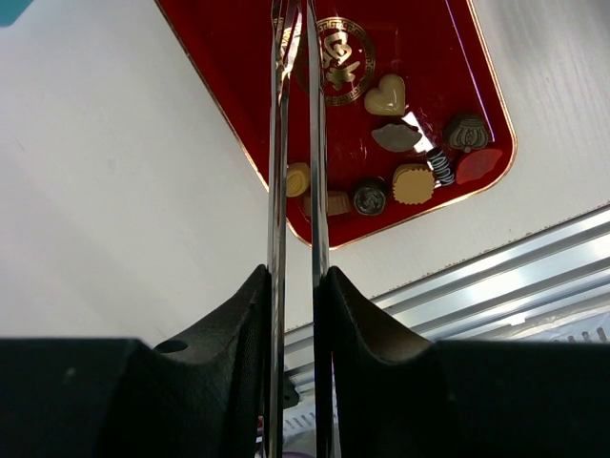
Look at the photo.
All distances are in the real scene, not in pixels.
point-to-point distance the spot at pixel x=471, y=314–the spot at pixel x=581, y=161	147 mm.
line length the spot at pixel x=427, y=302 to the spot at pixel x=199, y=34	277 mm.
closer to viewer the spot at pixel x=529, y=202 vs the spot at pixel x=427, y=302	The spot at pixel x=529, y=202.
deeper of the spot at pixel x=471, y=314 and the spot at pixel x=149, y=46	The spot at pixel x=471, y=314.
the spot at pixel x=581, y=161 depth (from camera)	253 mm.
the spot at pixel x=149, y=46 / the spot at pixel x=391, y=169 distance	197 mm.
